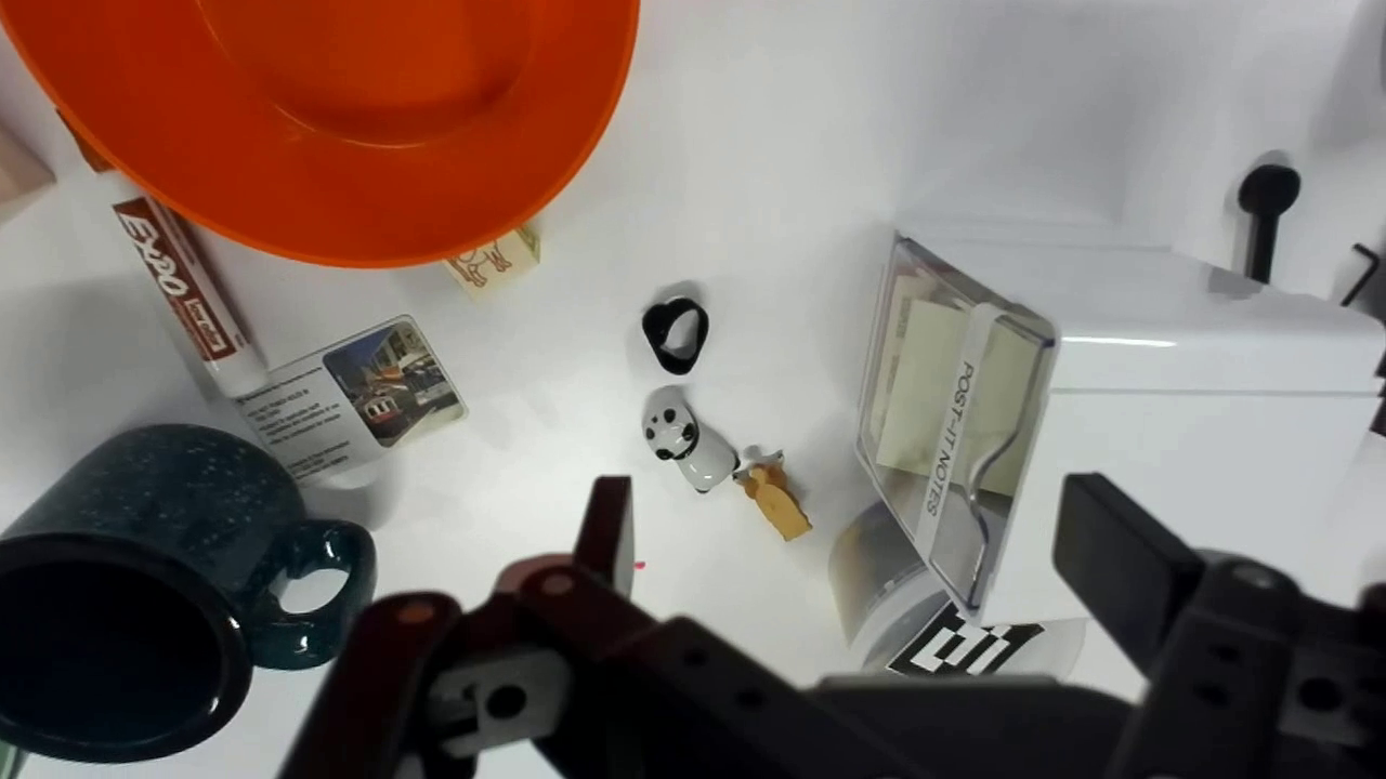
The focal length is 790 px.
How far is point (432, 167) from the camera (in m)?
0.297
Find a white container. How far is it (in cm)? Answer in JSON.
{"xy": [1186, 382], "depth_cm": 23.7}
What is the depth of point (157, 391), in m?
0.334
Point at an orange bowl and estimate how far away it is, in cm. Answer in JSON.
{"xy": [358, 131], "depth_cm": 29.6}
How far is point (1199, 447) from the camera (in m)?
0.250
